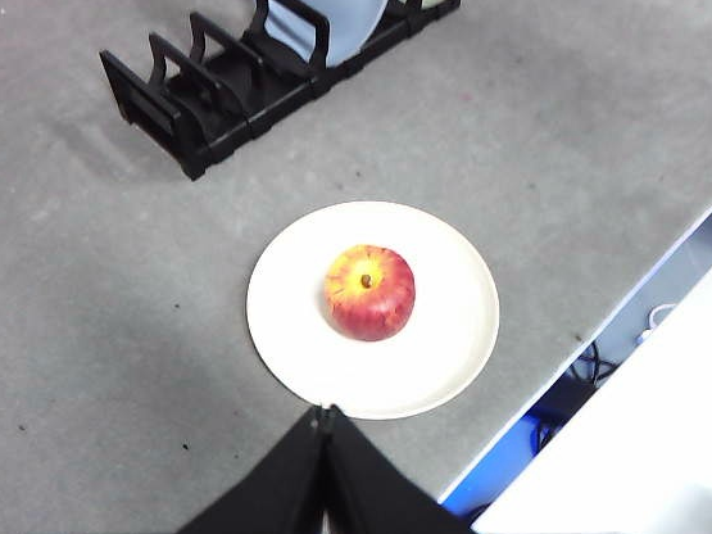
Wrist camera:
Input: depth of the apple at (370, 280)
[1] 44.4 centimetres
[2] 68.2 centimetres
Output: 1
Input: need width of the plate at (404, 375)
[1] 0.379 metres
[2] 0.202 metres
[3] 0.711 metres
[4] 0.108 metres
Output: 2
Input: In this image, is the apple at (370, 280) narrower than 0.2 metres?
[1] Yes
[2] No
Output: 1
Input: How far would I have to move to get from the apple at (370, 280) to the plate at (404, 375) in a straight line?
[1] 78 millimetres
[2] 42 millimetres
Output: 1
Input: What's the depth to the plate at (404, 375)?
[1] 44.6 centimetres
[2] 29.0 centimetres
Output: 1
